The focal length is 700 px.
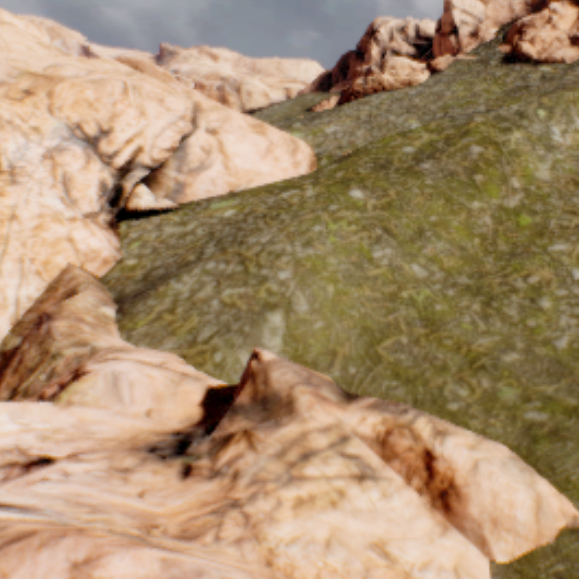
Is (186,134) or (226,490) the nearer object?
(226,490)

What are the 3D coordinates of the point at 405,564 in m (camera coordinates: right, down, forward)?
(2.74, 6.04, 16.62)

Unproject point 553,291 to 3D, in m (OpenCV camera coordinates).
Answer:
(12.59, 0.18, 32.00)

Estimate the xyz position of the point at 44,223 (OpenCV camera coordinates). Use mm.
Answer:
(-10986, -3352, 35599)

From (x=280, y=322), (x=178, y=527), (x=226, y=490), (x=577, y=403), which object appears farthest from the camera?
(x=280, y=322)

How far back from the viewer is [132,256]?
38553 millimetres

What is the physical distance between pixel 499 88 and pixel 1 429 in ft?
198

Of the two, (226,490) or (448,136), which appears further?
(448,136)

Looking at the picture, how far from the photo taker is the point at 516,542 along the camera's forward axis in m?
18.2

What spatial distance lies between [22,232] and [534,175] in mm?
27917

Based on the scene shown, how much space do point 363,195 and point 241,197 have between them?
767 centimetres

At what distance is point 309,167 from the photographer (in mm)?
50755

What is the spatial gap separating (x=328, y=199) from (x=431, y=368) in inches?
558

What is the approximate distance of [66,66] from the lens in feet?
138

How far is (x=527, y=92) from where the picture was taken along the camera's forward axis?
65399 mm

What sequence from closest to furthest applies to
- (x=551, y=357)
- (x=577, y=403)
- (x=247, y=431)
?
(x=247, y=431) → (x=577, y=403) → (x=551, y=357)

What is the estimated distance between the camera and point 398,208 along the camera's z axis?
38264 mm

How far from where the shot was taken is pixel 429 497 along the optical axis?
1956 centimetres

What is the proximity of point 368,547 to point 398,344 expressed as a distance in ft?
43.8

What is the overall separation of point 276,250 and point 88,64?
2022cm

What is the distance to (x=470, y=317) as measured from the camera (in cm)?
3088

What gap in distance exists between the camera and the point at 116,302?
3377 centimetres

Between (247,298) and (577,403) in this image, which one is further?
(247,298)
